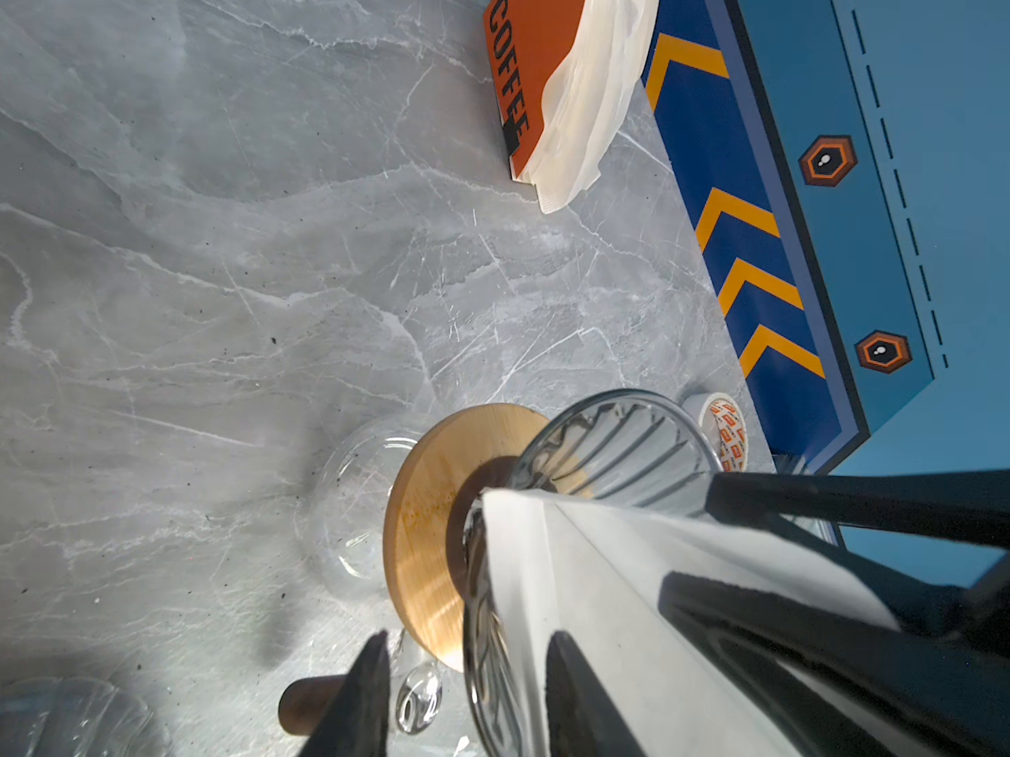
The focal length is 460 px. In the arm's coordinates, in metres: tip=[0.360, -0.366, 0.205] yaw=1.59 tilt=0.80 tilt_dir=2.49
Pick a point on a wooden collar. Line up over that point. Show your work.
Wooden collar: pixel (421, 536)
Where the gripper would land: (281, 540)
Error right in the image: about 0.023 m
Error up in the image: about 0.014 m
Image right, in the arm's axes = (cos(yaw), sin(yaw)) = (cos(1.59), sin(1.59)) = (-0.019, 1.000)
Image up, in the arm's axes = (-sin(yaw), cos(yaw)) = (-1.000, -0.019)
Move = error right * image right + error up * image up = 0.023 * (-0.019, 1.000) + 0.014 * (-1.000, -0.019) = (-0.014, 0.023) m
New position = tip + move = (0.360, -0.366) + (-0.014, 0.023) = (0.346, -0.343) m
Distance to move = sqrt((-0.014)^2 + 0.023^2) = 0.027 m
Lined up before the move (within 0.02 m)? 0.027 >= 0.02, so no
